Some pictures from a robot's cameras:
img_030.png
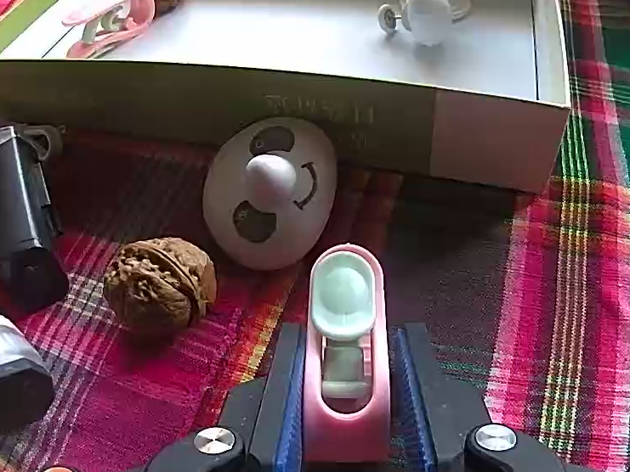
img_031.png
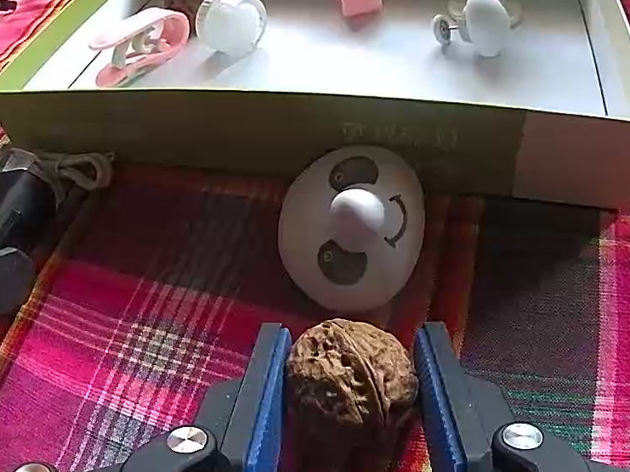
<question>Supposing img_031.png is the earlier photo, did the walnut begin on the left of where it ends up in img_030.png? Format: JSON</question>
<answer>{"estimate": "no"}</answer>
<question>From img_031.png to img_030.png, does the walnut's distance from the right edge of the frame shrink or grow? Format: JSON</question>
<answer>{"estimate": "grow"}</answer>
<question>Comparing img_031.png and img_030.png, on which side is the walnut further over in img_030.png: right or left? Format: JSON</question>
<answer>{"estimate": "left"}</answer>
